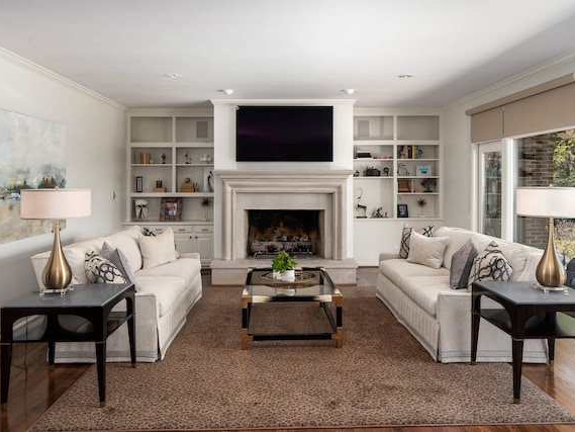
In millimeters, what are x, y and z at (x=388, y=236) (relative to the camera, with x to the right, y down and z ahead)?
(1641, 328, 7642)

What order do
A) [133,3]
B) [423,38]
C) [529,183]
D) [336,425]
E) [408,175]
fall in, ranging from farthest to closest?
[408,175] → [529,183] → [423,38] → [133,3] → [336,425]

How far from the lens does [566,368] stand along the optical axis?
345cm

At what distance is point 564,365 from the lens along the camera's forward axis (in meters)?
3.51

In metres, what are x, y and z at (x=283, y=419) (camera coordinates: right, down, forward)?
(-0.02, 1.14, 2.65)

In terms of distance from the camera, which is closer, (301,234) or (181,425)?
(181,425)

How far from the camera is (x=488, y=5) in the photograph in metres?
3.17

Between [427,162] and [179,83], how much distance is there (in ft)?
14.3

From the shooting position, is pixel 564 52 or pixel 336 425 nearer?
pixel 336 425

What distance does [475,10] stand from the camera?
325cm

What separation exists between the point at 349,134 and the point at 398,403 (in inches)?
180

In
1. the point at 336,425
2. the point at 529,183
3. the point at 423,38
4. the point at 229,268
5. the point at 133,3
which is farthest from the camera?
the point at 229,268

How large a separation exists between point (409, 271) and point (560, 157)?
1878 millimetres

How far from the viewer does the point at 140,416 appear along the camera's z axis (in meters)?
2.69

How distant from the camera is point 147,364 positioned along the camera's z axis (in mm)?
3503

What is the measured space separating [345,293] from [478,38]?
3248 millimetres

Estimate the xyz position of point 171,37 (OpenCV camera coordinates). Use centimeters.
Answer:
(-95, -145, 385)

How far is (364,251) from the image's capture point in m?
7.66

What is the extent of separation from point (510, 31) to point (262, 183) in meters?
3.71

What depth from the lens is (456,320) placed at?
140 inches

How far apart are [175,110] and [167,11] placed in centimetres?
433

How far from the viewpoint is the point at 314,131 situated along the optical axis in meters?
6.67

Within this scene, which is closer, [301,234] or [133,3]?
[133,3]
